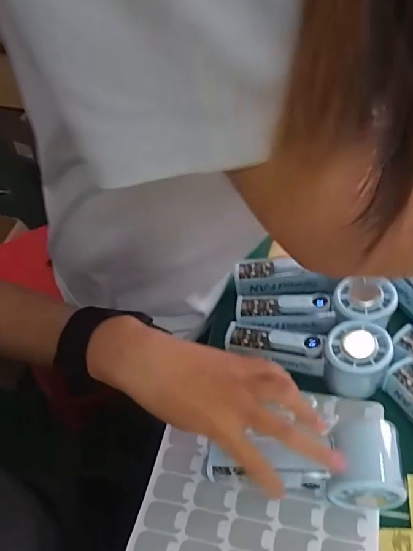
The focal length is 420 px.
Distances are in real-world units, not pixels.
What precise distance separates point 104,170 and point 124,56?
0.052 meters

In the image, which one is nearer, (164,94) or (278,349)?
(164,94)

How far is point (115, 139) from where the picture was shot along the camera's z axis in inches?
8.47

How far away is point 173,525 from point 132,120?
286 mm

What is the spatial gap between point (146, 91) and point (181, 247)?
0.173 metres

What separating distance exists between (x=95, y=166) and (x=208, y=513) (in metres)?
0.268

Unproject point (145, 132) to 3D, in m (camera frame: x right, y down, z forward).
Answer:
(-0.027, -0.056, 0.211)

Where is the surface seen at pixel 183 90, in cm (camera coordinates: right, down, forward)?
(-0.9, -6.6, 19.3)

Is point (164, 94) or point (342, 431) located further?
point (342, 431)

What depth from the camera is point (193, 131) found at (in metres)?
0.205

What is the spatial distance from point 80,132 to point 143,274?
0.193 metres

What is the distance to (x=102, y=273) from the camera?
0.425 meters

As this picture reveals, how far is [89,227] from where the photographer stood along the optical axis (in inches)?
16.00

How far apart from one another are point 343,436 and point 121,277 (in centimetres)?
24.7

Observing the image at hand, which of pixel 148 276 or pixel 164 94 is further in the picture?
pixel 148 276

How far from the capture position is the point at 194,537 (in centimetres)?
30.1

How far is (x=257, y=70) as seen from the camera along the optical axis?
0.182 meters

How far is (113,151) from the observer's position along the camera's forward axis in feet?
0.723

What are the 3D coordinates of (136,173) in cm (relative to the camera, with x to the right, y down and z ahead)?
(-3.3, -4.3, 22.5)

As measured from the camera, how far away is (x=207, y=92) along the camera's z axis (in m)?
0.190

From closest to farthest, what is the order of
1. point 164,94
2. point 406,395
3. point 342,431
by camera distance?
1. point 164,94
2. point 342,431
3. point 406,395

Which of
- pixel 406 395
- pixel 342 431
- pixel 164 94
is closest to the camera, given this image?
pixel 164 94

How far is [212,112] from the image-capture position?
196 mm
